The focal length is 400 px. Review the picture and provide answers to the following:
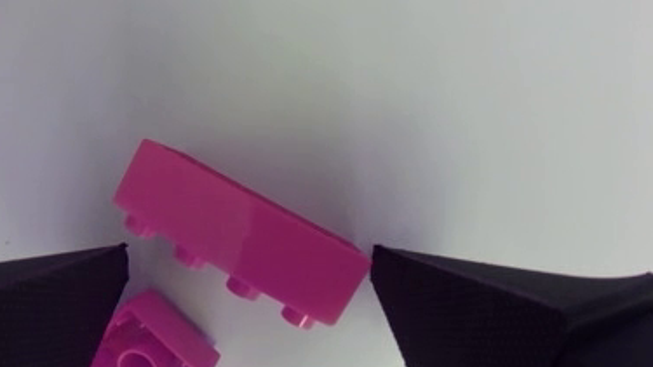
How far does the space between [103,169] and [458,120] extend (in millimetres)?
120

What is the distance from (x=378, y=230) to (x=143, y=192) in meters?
0.070

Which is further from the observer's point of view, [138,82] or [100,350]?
[138,82]

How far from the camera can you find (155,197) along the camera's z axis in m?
0.089

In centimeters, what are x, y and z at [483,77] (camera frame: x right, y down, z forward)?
(5.5, -3.5, 12.7)

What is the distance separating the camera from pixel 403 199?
0.123 metres

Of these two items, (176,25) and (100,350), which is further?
(176,25)

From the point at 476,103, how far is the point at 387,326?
0.078m

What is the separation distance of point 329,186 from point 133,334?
74mm

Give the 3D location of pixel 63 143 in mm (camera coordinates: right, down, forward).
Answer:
(-92, -13, 117)

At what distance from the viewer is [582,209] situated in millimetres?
127

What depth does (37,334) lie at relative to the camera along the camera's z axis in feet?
0.186

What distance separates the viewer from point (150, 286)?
0.118 metres

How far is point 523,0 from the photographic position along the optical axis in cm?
12.9

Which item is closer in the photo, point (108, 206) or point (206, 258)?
point (206, 258)

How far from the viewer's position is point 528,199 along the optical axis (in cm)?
12.6

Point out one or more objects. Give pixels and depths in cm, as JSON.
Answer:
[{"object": "long red brick", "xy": [241, 237], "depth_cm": 9.0}]

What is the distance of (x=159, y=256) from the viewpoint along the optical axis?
0.388 feet
